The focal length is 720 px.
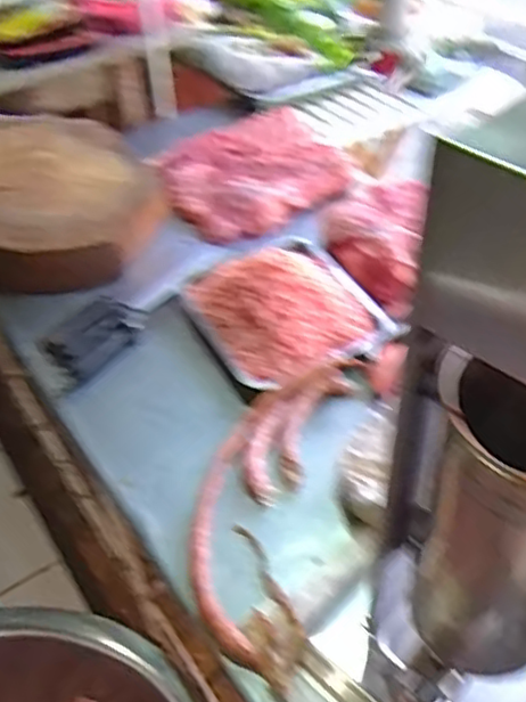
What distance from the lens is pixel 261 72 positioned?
5.402 feet

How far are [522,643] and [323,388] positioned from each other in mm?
477

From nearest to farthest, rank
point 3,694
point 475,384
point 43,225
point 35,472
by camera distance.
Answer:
point 475,384
point 3,694
point 43,225
point 35,472

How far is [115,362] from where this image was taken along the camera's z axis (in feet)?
3.680

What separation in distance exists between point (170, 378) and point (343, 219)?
0.411m

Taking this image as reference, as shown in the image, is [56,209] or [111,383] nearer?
[111,383]

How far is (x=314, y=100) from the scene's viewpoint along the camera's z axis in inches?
67.08

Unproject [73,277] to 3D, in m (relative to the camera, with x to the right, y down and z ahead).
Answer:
(-0.342, -0.133, 1.364)

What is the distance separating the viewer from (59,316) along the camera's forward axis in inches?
46.16

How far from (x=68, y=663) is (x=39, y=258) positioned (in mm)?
675

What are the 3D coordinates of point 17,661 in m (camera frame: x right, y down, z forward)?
(-0.320, 0.409, 0.970)

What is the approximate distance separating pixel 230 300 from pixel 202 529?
0.395 metres

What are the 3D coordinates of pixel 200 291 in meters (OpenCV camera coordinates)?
(-0.098, -0.096, 1.189)

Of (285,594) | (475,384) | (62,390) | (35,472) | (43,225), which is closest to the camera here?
(475,384)

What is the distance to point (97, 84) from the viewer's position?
5.363 ft

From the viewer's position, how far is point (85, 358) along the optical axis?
1115mm

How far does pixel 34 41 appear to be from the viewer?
1502 mm

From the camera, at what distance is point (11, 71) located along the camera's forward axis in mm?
1504

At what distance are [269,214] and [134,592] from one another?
766mm

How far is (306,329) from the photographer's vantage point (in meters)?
1.058

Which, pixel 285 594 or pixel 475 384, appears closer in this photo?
pixel 475 384

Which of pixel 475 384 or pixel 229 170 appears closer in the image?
pixel 475 384

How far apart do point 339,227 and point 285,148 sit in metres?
0.276
